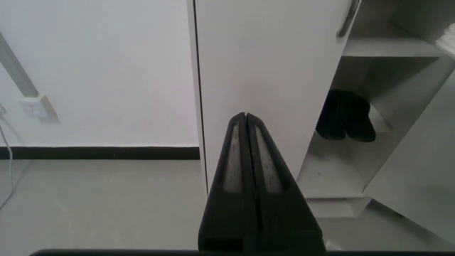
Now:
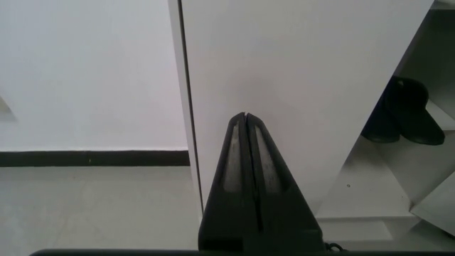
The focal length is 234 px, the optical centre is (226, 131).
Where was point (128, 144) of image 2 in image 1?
[148, 141]
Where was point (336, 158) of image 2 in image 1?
[301, 150]
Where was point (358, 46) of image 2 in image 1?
[304, 83]
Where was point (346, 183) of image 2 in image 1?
[318, 172]
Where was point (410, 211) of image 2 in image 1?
[363, 192]
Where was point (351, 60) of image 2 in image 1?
[301, 91]
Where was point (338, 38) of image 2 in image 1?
[291, 79]
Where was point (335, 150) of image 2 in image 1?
[300, 144]
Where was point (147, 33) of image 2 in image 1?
[170, 60]
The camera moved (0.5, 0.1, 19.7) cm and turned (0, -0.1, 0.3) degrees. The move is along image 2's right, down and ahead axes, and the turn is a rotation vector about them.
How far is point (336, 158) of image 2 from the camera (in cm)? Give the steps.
Same point in image 1: (301, 150)
Lens distortion: small
Without the rotation = (301, 150) rotated by (0, 0.1, -0.3) degrees = (302, 150)
Shift in x = 302 - 336 = -34 px
Pixels from centre = 302 - 226 = 76 px
Depth = (focal length * move right - pixels from centre * move ahead) / shift = (234 * 0.5 - 76 * 19.7) / (-34) = (117 - 1497.2) / (-34) = -1380.2 / (-34) = 40.6 cm
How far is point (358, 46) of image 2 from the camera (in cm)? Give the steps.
Same point in image 1: (304, 83)
Lens distortion: small
Without the rotation = (304, 83) rotated by (0, 0.1, -0.3) degrees = (304, 83)
Shift in x = 304 - 358 = -54 px
Pixels from centre = 304 - 226 = 78 px
Depth = (focal length * move right - pixels from centre * move ahead) / shift = (234 * 0.5 - 78 * 19.7) / (-54) = (117 - 1536.6) / (-54) = -1419.6 / (-54) = 26.3 cm
